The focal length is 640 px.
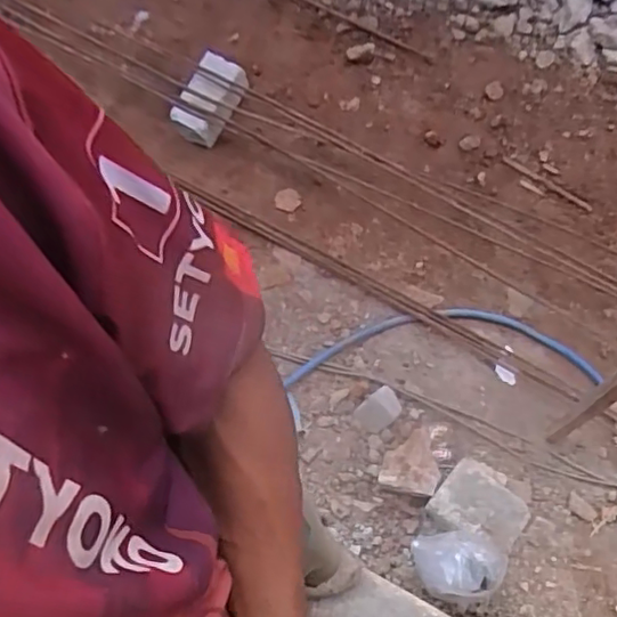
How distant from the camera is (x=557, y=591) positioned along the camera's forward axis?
1.167m

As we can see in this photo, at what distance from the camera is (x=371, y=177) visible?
5.418 feet

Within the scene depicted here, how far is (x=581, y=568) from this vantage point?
1.182m

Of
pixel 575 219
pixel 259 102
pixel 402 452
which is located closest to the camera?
pixel 402 452

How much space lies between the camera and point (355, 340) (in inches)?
60.58

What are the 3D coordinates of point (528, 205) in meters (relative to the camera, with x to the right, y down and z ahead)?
(0.558, -0.253, 1.589)

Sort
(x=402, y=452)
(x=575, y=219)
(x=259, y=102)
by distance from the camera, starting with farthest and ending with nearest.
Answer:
(x=259, y=102)
(x=575, y=219)
(x=402, y=452)

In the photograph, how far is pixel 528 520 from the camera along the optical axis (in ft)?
4.092

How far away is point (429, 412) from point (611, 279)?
1.808 feet

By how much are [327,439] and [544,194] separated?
0.831 meters

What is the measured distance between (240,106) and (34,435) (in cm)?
160.9

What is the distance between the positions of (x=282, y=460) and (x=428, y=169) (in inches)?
52.61

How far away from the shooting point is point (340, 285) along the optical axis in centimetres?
160.1

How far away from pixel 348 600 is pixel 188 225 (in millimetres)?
1046

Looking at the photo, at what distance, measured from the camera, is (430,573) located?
1.156 metres

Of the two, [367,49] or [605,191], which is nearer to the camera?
[605,191]

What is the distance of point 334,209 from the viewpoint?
1689 mm

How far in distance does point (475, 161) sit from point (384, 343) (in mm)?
547

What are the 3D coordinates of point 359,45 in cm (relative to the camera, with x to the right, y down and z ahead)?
(16.0, -66.4, 181.1)

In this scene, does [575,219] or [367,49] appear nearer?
[575,219]

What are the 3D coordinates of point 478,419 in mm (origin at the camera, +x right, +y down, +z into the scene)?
(396, 257, 1425)

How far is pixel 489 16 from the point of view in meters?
1.814
